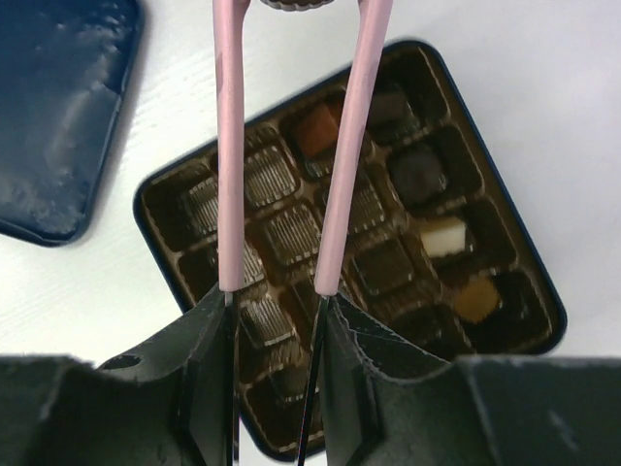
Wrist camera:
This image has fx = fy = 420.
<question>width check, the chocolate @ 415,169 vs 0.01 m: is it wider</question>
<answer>Yes</answer>
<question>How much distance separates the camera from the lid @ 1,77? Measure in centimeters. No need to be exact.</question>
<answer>~29 cm</answer>
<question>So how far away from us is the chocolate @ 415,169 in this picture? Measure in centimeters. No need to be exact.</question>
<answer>~24 cm</answer>
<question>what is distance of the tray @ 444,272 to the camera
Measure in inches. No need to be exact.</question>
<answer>~10 in</answer>
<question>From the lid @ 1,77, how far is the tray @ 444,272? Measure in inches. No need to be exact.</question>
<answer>~13 in</answer>
